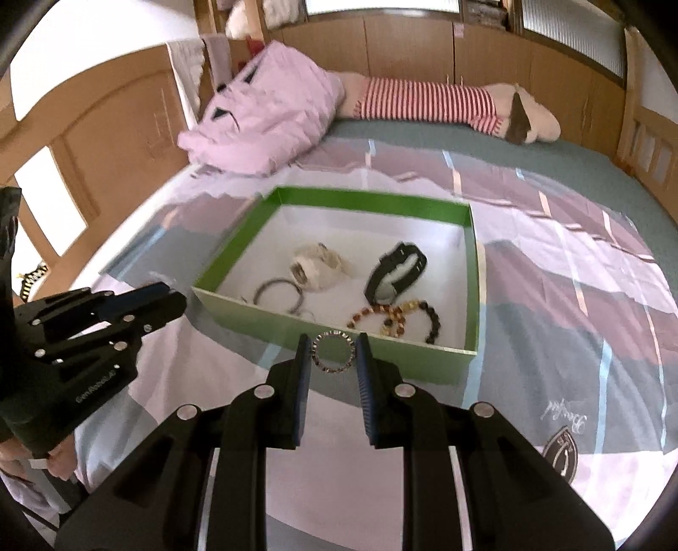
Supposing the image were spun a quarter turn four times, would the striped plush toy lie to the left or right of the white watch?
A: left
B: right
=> B
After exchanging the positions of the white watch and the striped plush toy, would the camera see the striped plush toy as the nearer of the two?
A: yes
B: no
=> A
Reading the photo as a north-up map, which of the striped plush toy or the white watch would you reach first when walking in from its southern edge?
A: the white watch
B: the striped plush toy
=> A
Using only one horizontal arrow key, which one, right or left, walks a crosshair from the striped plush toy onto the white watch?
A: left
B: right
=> A
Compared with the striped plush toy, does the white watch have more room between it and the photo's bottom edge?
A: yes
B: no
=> B
